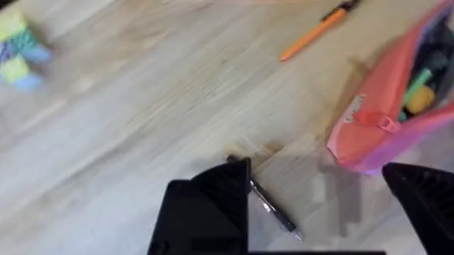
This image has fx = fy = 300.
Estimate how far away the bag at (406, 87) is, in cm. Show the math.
True size ≈ 10.4 cm
Opposite edges: (378, 61), (445, 123)
Apparent size = √((445 − 378)² + (123 − 61)²) = 91 px
Distance = focal length × true size ÷ apparent size = 300 × 10.4 ÷ 91 = 34.3 cm
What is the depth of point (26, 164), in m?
0.398
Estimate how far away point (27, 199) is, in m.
0.392
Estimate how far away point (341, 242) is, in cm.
38.2
